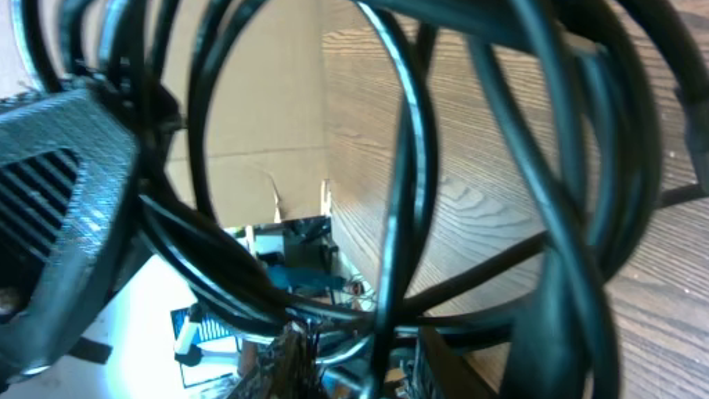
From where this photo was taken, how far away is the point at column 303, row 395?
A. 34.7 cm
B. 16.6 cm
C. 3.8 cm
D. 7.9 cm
D
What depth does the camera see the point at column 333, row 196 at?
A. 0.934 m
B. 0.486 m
A
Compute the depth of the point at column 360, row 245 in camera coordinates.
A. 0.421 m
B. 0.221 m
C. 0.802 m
C
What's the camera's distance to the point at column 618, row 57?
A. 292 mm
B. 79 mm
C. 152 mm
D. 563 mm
B
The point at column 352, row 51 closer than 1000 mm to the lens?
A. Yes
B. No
A
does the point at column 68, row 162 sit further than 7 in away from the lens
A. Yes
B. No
B
